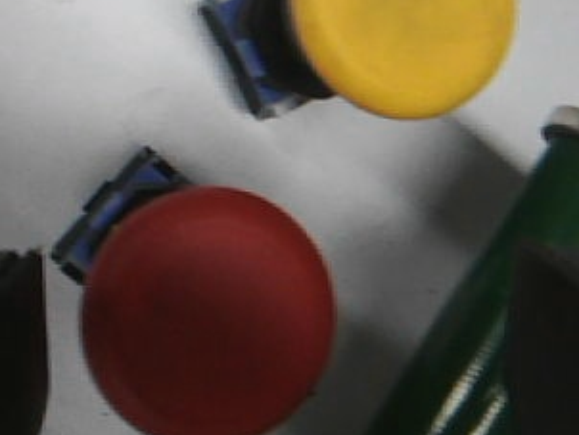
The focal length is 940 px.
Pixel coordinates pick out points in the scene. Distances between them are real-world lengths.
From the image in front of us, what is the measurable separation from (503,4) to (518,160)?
9.3 centimetres

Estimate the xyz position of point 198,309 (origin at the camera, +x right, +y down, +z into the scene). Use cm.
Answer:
(-1.4, 1.4, 14.3)

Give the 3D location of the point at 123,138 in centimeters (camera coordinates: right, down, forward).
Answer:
(-3.8, -1.8, 21.2)

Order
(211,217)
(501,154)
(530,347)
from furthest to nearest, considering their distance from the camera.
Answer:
(501,154) → (211,217) → (530,347)

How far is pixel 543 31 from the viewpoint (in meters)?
0.238

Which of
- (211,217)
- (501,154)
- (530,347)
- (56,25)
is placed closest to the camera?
(530,347)

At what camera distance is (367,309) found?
233 millimetres

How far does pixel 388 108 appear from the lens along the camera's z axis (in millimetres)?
150

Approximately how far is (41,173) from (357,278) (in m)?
0.079

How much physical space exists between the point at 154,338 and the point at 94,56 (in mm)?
88

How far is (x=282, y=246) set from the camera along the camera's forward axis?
0.146 metres

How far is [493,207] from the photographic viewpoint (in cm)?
24.0

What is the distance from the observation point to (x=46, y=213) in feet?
0.687

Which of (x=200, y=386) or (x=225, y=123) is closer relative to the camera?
(x=200, y=386)

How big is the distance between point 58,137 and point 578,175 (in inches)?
4.34

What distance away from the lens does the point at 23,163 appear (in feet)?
0.677

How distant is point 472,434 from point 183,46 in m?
0.105

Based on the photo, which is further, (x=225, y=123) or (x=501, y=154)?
(x=501, y=154)

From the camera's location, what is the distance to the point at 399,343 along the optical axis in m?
0.236

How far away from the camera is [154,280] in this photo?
0.141 m

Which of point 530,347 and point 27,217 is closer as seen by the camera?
point 530,347

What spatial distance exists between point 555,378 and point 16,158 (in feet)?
0.437

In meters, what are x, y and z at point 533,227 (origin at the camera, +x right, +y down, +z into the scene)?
(0.044, 0.002, 0.170)
